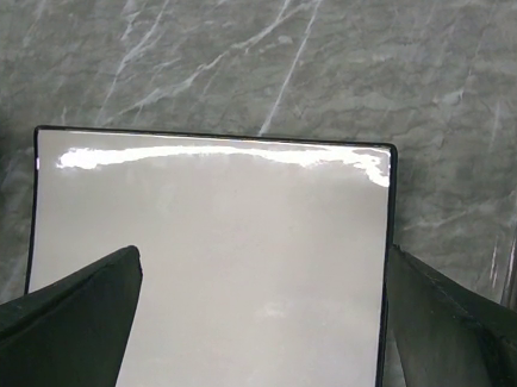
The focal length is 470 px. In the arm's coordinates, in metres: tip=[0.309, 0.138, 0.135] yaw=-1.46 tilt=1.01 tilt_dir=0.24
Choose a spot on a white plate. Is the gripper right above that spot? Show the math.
White plate: pixel (248, 384)
Going straight down, the gripper lands at: (308, 260)
Offset right in the picture ≈ -0.034 m
Offset up in the picture ≈ -0.068 m
Picture right, in the arm's axes = (cos(yaw), sin(yaw)) = (cos(-1.46), sin(-1.46)) = (0.111, -0.994)
Picture up, in the arm's axes = (-sin(yaw), cos(yaw)) = (0.994, 0.111)
Move = offset right × picture right + offset up × picture up = -0.034 × (0.111, -0.994) + (-0.068) × (0.994, 0.111) = (-0.071, 0.026) m
Target = tip + move = (0.309, 0.138) + (-0.071, 0.026) = (0.238, 0.164) m
Length of the move = √((-0.071)² + 0.026²) = 0.076 m
Lined up (within 0.02 m)? 0.076 ≥ 0.02, so no
